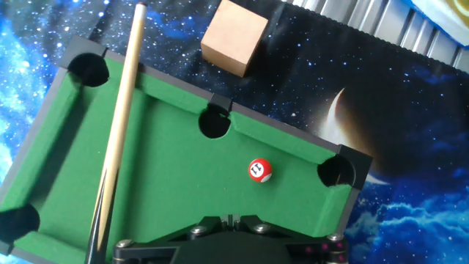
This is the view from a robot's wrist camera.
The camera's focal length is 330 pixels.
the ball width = 23 millimetres
